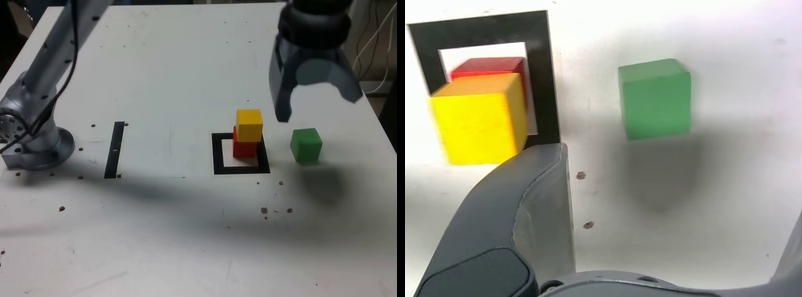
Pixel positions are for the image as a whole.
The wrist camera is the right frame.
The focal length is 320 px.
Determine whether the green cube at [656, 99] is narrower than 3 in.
yes
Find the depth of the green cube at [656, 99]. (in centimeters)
about 19.5 cm
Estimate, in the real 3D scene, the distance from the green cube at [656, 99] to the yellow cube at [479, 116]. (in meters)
about 0.107 m
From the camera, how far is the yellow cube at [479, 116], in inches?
about 6.4 in
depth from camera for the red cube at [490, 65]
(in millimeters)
about 205 mm
